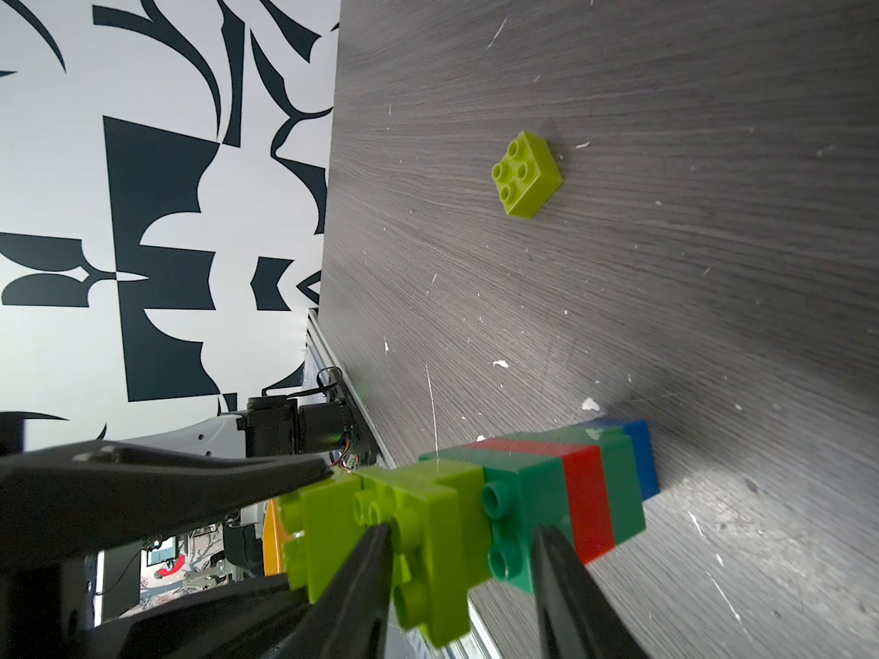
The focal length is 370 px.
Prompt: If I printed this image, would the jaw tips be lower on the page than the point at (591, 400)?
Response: Yes

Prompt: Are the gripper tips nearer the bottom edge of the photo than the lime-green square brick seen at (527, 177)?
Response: Yes

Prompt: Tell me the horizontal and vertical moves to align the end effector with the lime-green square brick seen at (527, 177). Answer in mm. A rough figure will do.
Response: Right 31 millimeters and up 68 millimeters

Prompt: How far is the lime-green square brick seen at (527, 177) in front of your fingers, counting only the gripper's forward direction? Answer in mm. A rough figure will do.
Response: 161 millimeters

